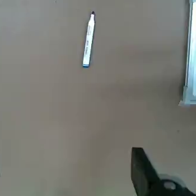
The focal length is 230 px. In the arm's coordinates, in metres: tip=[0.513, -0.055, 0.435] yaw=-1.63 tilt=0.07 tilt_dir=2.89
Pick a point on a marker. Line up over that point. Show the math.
Marker: at (89, 40)
Spot straight below the gripper: (80, 63)
Gap right in the image ≈ 0.023 m
Gap up in the image ≈ 0.059 m
Image right, in the arm's axes = (cos(yaw), sin(yaw)) = (cos(-1.63), sin(-1.63)) = (-0.059, -0.998)
Image up, in the arm's axes = (-sin(yaw), cos(yaw)) = (0.998, -0.059)
Move = gap right * image right + gap up * image up = 0.023 * (-0.059, -0.998) + 0.059 * (0.998, -0.059) = (0.058, -0.026) m
New position = tip + move = (0.513, -0.055) + (0.058, -0.026) = (0.571, -0.081) m
Distance to move = sqrt(0.058^2 + (-0.026)^2) = 0.064 m
Lined up before the move (within 0.02 m)? 0.064 >= 0.02, so no
